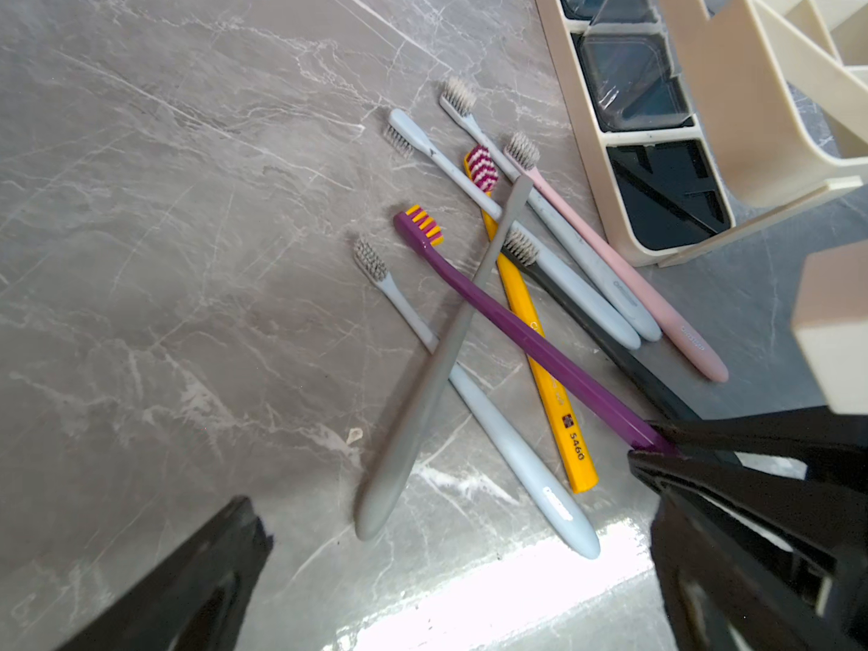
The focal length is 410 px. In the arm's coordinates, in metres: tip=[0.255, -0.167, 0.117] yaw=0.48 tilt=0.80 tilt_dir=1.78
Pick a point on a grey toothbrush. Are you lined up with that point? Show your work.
Grey toothbrush: pixel (395, 463)
Where the gripper would land, going straight down: (400, 467)
Gap right in the picture ≈ -0.003 m
Gap up in the picture ≈ 0.001 m
Picture right, in the arm's axes = (cos(yaw), sin(yaw)) = (cos(0.48), sin(0.48)) = (0.887, 0.462)
Picture up, in the arm's axes = (-sin(yaw), cos(yaw)) = (-0.462, 0.887)
Move = gap right * picture right + gap up * picture up = -0.003 * (0.887, 0.462) + 0.001 * (-0.462, 0.887) = (-0.003, 0.000) m
Goal = tip + move = (0.255, -0.167) + (-0.003, 0.000) = (0.252, -0.167) m
Length of the move = sqrt((-0.003)^2 + 0.000^2) = 0.003 m
Lined up (within 0.02 m)? 0.003 < 0.02, so yes
